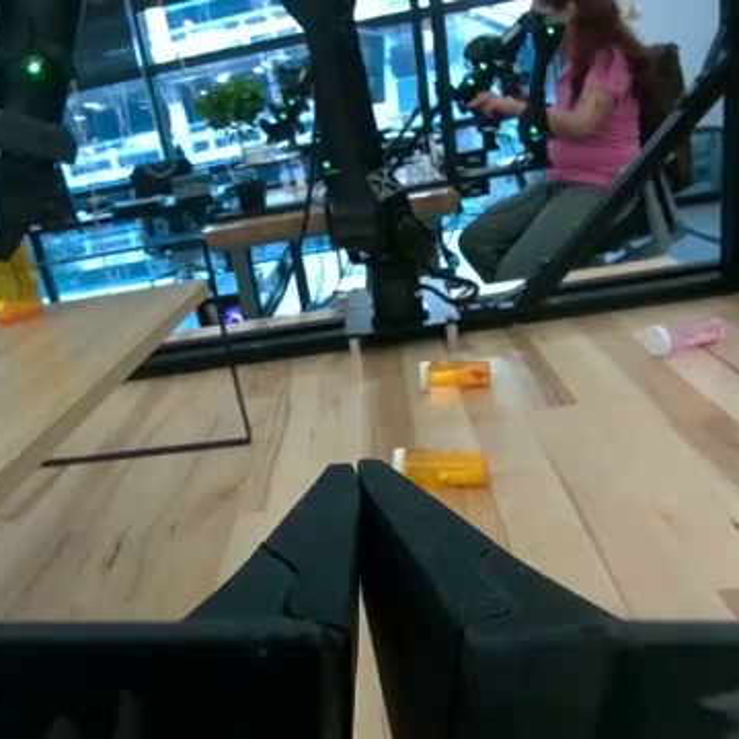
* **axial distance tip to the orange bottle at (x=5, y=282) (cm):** 39
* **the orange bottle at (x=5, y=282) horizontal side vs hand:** left
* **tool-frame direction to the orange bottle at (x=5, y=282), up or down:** down
